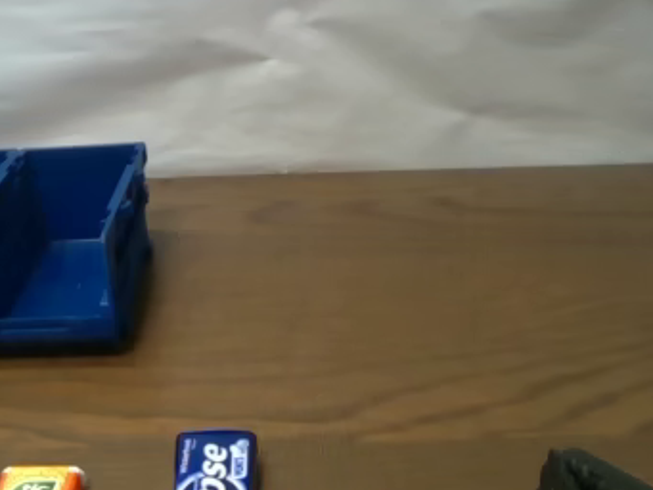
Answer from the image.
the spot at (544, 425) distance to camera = 331 mm.
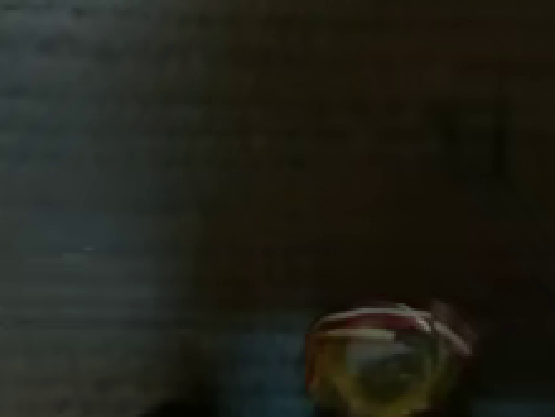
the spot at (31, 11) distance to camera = 88 mm.
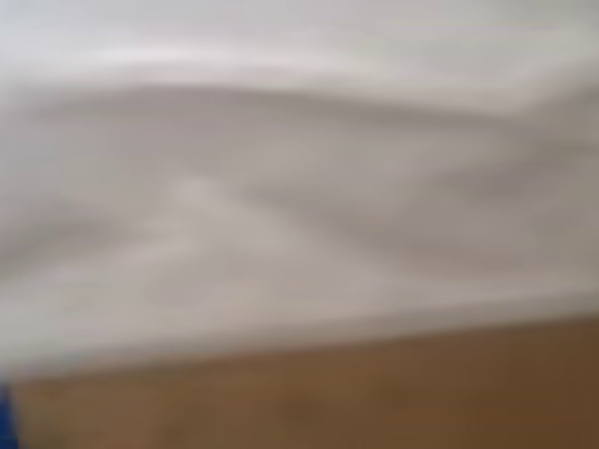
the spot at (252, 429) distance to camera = 586 mm.
